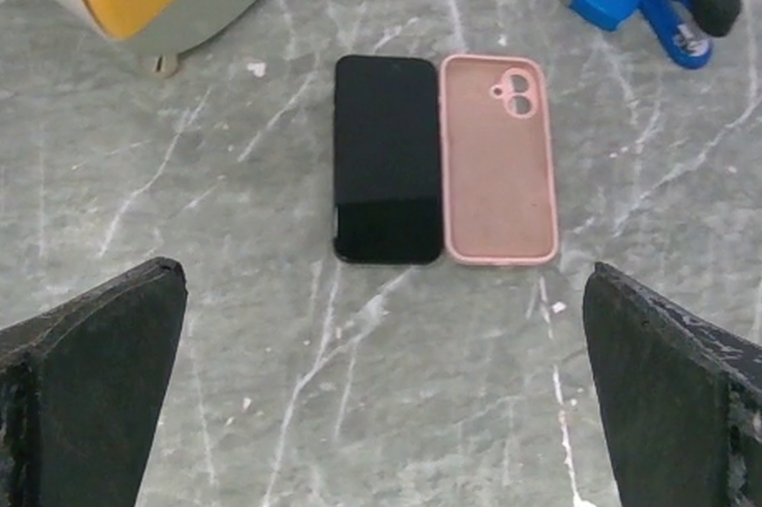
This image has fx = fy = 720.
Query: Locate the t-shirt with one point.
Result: This photo doesn't show any t-shirt.
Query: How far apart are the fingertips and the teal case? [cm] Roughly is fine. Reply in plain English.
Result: I can't spot any teal case.
Query: Ignoring left-right and up-down, how far ahead of the fingers along the tool axis is the phone? [cm] Roughly is fine. Reply in plain English.
Result: About 22 centimetres, forward only.
Query: Give the pixel coordinates of the case.
Result: column 499, row 158
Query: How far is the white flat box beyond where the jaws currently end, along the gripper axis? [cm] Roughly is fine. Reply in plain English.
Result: This image doesn't seem to have a white flat box in it.
